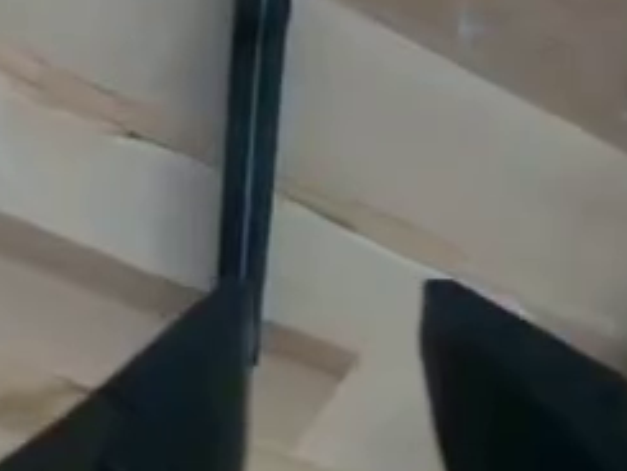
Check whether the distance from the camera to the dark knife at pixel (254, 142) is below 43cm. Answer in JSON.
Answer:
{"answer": true}
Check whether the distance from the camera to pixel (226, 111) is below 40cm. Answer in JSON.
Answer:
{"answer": true}
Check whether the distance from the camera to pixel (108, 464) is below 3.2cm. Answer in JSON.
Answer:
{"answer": false}
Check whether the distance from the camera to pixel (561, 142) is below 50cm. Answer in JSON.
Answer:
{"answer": true}
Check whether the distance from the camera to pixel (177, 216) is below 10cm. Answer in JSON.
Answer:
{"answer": false}
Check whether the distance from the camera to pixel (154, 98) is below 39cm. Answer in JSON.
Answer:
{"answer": true}
